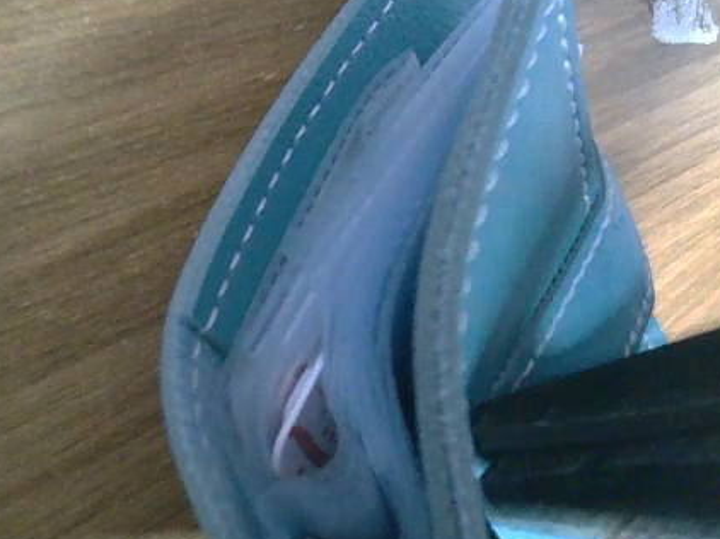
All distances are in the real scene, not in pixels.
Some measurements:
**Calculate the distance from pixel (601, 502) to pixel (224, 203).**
4.7 centimetres

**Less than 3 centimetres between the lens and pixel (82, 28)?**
no

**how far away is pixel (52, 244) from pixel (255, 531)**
3.3 centimetres

